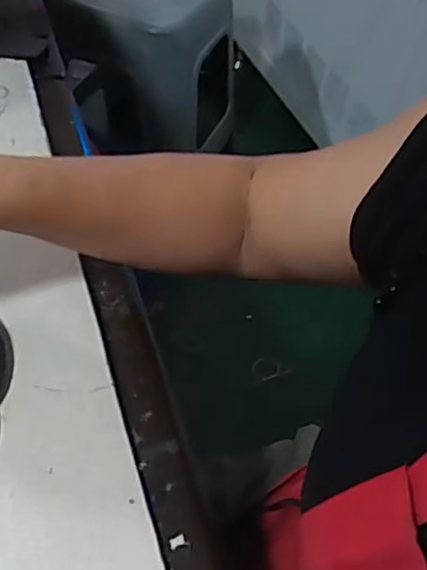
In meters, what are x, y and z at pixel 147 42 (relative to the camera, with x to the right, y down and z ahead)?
(-0.123, -0.450, 1.198)

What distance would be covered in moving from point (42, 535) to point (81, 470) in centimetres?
4.4

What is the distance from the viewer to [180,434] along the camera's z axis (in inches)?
16.62

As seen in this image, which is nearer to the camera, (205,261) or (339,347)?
(205,261)

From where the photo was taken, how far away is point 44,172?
0.393m

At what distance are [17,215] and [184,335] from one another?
902 millimetres

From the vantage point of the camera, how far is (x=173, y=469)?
15.93 inches

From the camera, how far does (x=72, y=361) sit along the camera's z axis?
1.426ft

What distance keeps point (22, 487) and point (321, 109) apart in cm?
119.8

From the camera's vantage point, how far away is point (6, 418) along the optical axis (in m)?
0.412

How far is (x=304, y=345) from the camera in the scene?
4.213ft

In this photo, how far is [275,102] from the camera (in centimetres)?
163.8

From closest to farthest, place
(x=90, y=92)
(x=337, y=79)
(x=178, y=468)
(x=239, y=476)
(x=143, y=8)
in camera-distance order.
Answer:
(x=178, y=468) → (x=239, y=476) → (x=143, y=8) → (x=337, y=79) → (x=90, y=92)

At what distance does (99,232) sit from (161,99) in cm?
108.3

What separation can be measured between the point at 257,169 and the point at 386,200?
0.474 ft

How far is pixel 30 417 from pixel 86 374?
4.5 cm

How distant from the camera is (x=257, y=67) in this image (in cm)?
166.1

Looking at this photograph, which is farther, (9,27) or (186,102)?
(186,102)

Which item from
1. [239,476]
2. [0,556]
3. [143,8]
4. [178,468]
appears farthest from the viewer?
[143,8]

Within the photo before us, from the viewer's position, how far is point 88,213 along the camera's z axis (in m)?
0.403

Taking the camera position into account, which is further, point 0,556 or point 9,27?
point 9,27

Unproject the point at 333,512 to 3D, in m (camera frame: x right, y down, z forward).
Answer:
(0.055, 0.103, 0.286)

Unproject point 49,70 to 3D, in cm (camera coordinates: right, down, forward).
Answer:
(-15.9, -20.7, 62.5)
